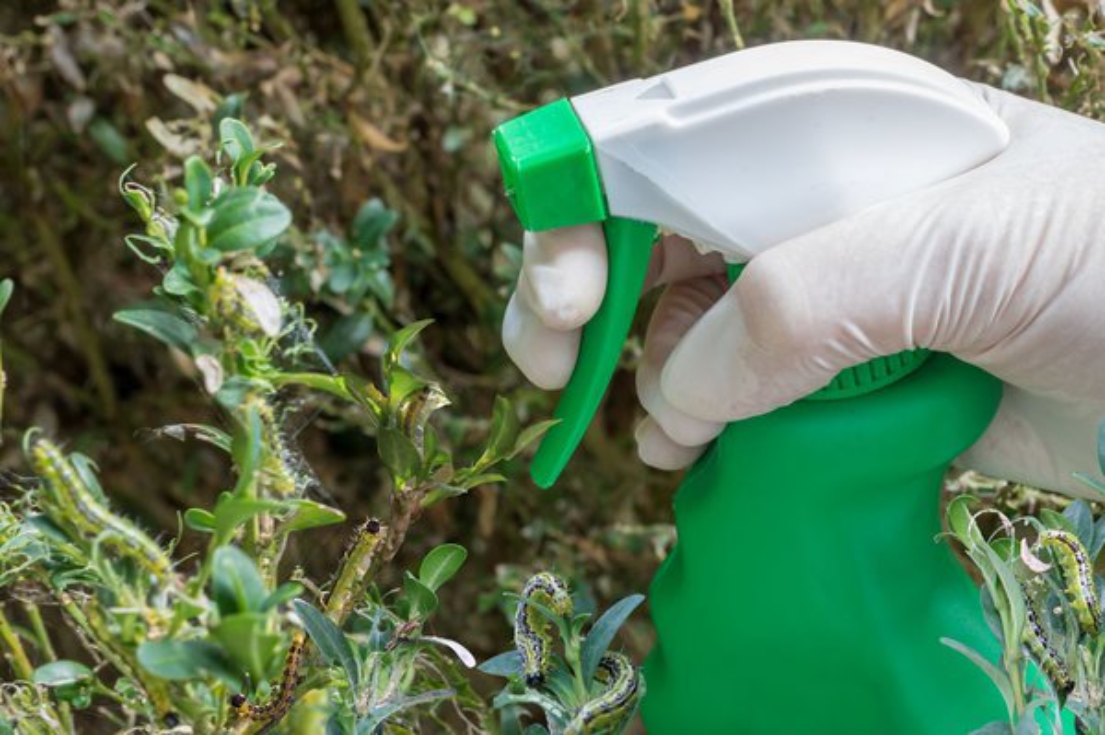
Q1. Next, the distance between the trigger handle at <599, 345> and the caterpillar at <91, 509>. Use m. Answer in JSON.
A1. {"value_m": 0.132}

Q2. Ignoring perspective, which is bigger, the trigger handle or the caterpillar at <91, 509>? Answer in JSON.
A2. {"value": "trigger handle"}

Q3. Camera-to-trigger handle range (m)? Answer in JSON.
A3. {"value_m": 0.491}

